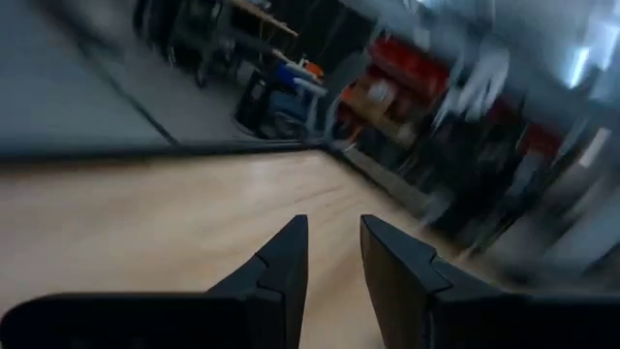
As for pixel 485,42 and pixel 133,273, the farther away is pixel 485,42.
From the lens, pixel 421,88 is about 3.06 m away.
From the lens, pixel 298,205 is about 0.51 m away.
Between pixel 339,43 and pixel 167,78, the more distant from the lens is pixel 339,43.
The depth at pixel 300,254 is 0.08 m.
